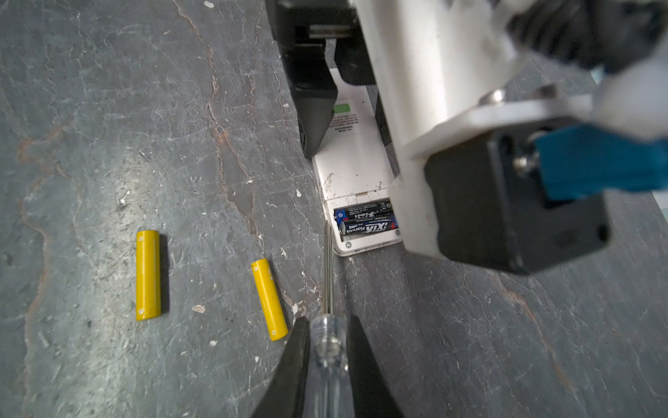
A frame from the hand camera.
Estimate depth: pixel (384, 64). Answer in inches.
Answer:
It's 2.9 inches away.
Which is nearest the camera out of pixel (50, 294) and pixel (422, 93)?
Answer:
The closer one is pixel (422, 93).
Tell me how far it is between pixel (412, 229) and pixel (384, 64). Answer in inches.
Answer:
Roughly 2.0 inches.
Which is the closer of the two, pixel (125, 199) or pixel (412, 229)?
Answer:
Closer: pixel (412, 229)
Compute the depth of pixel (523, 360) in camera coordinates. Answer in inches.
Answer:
7.2 inches, roughly.
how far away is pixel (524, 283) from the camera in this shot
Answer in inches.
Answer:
I'd estimate 8.1 inches.
